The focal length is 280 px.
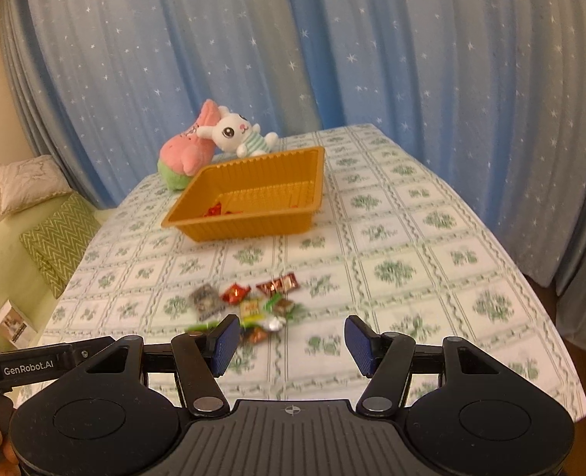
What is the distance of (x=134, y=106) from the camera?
972mm

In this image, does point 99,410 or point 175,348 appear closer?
point 99,410

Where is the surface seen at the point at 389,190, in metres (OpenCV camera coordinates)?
(0.175, -0.087, 0.498)

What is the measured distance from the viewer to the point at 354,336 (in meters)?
0.11

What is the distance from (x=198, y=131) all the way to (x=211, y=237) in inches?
13.01

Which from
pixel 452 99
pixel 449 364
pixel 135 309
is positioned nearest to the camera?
pixel 449 364

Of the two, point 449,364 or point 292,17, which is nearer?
point 449,364

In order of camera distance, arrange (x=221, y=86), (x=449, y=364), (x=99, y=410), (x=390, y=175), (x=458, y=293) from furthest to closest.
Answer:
(x=221, y=86), (x=390, y=175), (x=458, y=293), (x=449, y=364), (x=99, y=410)

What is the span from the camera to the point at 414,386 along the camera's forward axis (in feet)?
0.69

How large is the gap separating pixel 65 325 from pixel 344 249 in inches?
20.06

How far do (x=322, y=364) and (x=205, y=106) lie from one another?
0.66 m

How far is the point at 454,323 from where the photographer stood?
26.6 centimetres

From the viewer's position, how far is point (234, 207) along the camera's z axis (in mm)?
562

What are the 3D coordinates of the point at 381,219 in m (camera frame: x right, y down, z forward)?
(0.139, -0.030, 0.441)

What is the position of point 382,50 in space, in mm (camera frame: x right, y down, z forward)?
(271, -575, 716)

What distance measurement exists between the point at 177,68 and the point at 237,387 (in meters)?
1.07

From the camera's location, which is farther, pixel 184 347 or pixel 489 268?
pixel 489 268

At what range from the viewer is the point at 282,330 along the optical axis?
1.038 feet

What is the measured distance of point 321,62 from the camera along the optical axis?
0.80 metres

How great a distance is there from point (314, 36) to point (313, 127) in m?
0.31

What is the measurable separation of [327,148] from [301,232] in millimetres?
354

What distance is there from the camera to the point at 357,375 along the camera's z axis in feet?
0.83

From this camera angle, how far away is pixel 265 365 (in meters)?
0.28
